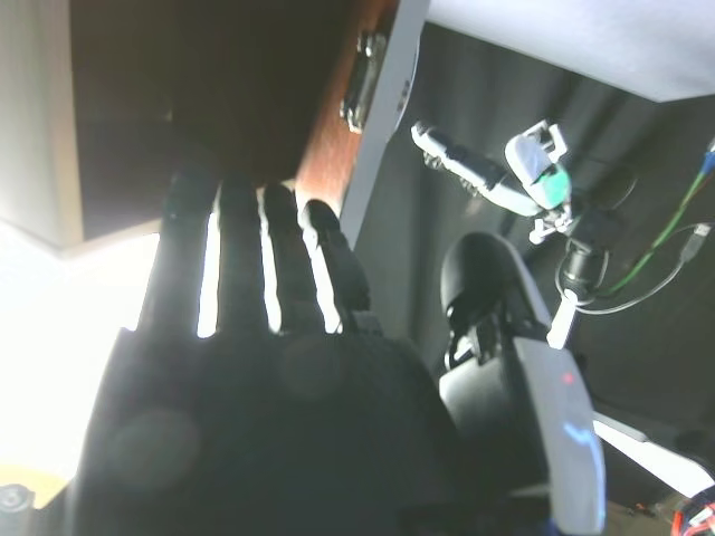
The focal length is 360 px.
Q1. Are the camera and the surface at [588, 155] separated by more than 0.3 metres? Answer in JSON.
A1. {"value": true}

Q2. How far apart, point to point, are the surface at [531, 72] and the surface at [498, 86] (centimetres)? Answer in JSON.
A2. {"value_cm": 7.4}

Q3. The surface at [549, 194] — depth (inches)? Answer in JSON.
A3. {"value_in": 17.2}

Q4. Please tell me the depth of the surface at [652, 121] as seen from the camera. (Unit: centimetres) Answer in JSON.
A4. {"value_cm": 74.8}

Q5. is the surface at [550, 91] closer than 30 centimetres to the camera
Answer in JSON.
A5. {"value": false}

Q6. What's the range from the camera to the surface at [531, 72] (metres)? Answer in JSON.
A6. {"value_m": 0.784}

